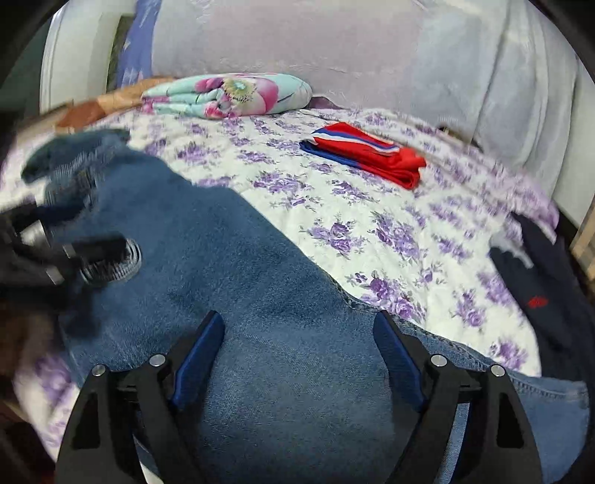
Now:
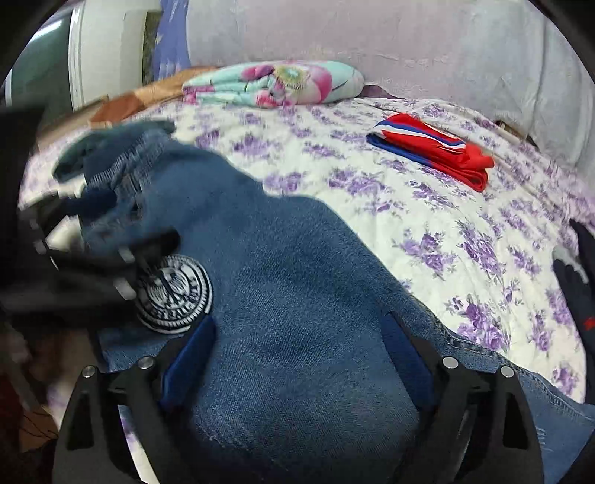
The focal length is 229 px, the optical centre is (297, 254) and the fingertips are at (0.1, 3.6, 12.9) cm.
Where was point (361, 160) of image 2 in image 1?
[289, 164]
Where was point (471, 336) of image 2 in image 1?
[374, 306]
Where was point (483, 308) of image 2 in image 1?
[391, 283]
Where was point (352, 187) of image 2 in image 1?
[274, 186]
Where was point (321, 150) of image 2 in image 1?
[254, 156]
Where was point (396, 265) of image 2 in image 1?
[301, 246]
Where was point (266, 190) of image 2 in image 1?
[198, 190]
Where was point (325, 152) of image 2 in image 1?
[257, 158]
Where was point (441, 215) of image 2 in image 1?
[357, 207]
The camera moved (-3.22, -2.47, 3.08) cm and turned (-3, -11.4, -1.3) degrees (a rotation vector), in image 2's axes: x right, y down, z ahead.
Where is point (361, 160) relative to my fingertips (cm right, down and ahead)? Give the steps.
Same point in image 1: (289, 164)
Lens distortion: too large to triangulate
Estimated depth ≈ 28.5 cm
Right of the camera ≈ 8.7 cm
Down from the camera ≈ -12.8 cm
Offset = (right, down, depth) - fingertips = (8.7, -12.8, 28.5) - (0.1, 3.6, 12.9) = (8.6, -16.4, 15.6) cm
Between the fingers? no
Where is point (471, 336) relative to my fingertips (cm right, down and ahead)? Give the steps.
Same point in image 1: (374, 306)
Lens distortion: too large to triangulate
Estimated depth ≈ 11.5 cm
Right of the camera ≈ 11.9 cm
Down from the camera ≈ 5.6 cm
Offset = (right, down, depth) - fingertips = (11.9, 5.6, 11.5) - (0.1, 3.6, 12.9) = (11.8, 2.0, -1.4) cm
Between the fingers? no
